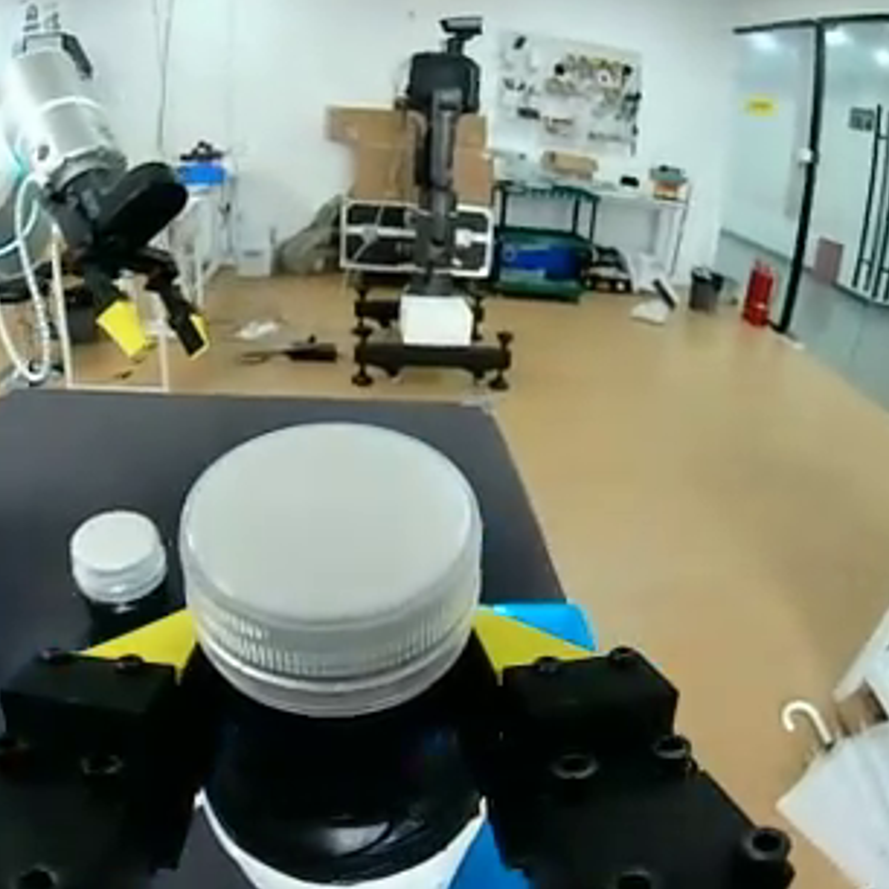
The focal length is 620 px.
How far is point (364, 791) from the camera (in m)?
0.08
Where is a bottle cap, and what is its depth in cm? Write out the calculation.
Pixel: (332, 536)
Edges: (184, 570), (477, 570)
Size in the image = 477 - 184 = 293 px
True size ≈ 3.9 cm
Distance from the camera = focal length × true size / size in the image = 620 × 3.9 / 293 = 8.3 cm
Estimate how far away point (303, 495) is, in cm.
8.5
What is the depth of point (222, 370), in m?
2.72
